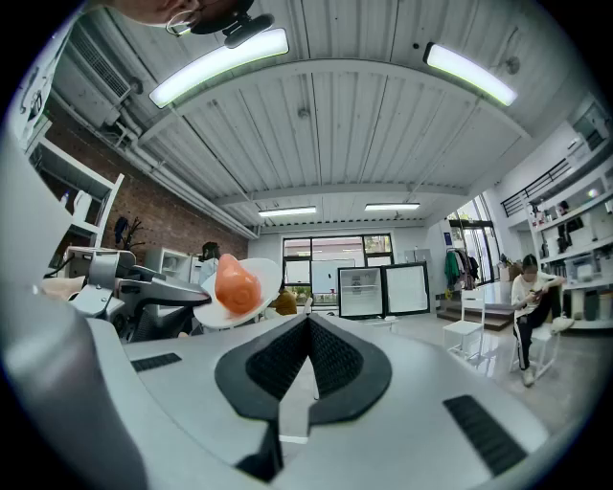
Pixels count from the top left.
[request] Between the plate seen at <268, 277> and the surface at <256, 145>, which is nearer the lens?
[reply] plate seen at <268, 277>
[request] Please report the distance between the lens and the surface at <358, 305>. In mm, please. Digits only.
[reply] 1372
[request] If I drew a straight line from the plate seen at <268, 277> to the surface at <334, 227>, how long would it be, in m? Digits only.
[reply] 4.253
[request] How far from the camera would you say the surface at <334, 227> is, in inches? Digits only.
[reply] 169.8
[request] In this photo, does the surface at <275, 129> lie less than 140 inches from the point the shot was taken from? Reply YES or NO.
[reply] YES
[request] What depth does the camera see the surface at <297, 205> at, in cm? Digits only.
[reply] 333.5
